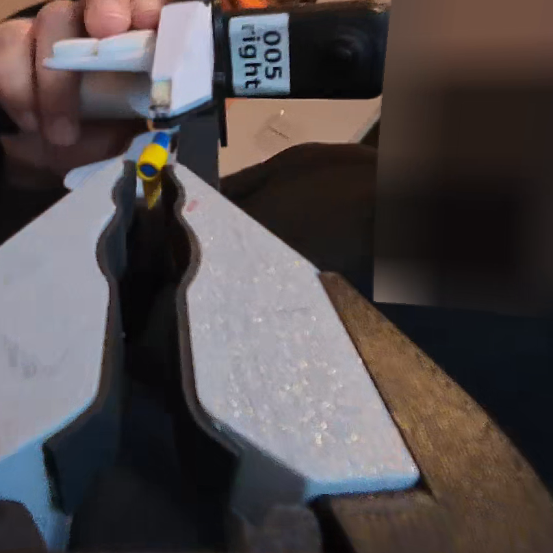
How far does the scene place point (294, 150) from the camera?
0.413 meters

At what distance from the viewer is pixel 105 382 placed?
0.241ft

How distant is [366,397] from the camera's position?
0.080 m

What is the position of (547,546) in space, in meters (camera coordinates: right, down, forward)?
(0.026, 0.027, 0.069)

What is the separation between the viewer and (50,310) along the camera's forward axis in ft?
0.268

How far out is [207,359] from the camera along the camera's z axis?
8.0 centimetres

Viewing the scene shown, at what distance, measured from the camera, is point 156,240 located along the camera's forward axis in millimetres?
240

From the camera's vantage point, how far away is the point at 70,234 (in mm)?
97

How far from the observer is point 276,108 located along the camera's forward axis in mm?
3226

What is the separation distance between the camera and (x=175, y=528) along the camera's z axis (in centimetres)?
23.6
